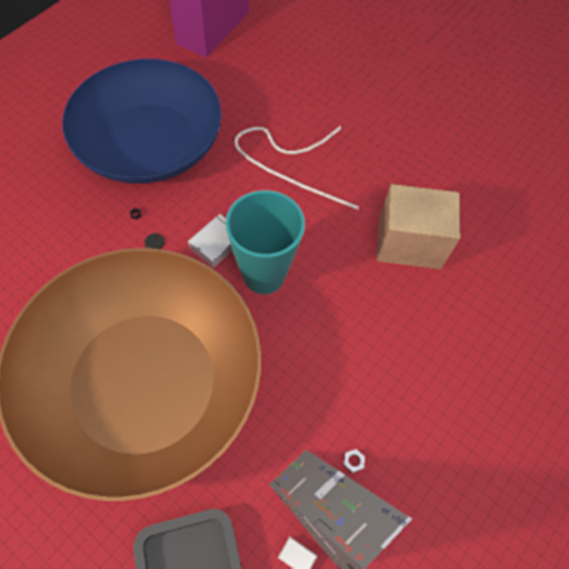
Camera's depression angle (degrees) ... 63 deg
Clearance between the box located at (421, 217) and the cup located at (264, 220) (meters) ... 0.102 metres
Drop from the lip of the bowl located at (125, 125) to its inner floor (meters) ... 0.043 metres
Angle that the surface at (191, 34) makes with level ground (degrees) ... 90 deg
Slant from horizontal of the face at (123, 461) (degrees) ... 39 deg
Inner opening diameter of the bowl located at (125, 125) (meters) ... 0.198 metres
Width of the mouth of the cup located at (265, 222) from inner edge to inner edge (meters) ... 0.073 metres
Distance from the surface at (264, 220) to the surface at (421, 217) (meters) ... 0.174 metres
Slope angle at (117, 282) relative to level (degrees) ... 51 deg
